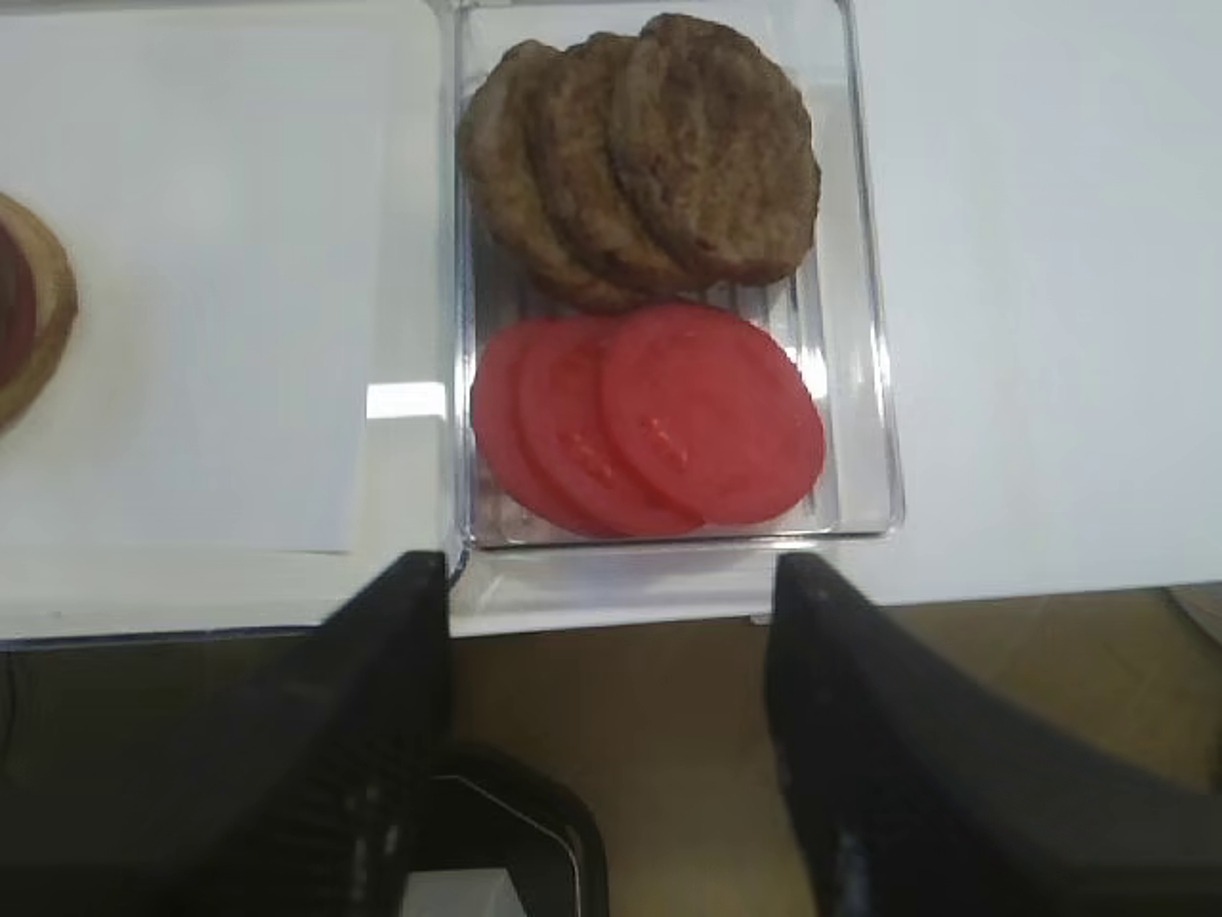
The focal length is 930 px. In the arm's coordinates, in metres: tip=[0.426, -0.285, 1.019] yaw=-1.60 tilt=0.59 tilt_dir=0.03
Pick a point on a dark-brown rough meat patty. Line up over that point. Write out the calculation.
Dark-brown rough meat patty: at (711, 125)
Where the gripper would land: (633, 625)
Error right in the picture: about 0.027 m
Error up in the picture: about 0.162 m
Picture right, in the arm's axes = (cos(yaw), sin(yaw)) = (cos(-1.60), sin(-1.60)) = (-0.029, -1.000)
Picture up, in the arm's axes = (-sin(yaw), cos(yaw)) = (1.000, -0.029)
Move = error right * picture right + error up * picture up = 0.027 * (-0.029, -1.000) + 0.162 * (1.000, -0.029) = (0.161, -0.032) m
Goal = tip + move = (0.426, -0.285) + (0.161, -0.032) = (0.587, -0.317) m
Distance to move = sqrt(0.161^2 + (-0.032)^2) = 0.164 m
Already lined up (within 0.02 m)? 0.164 >= 0.02, so no
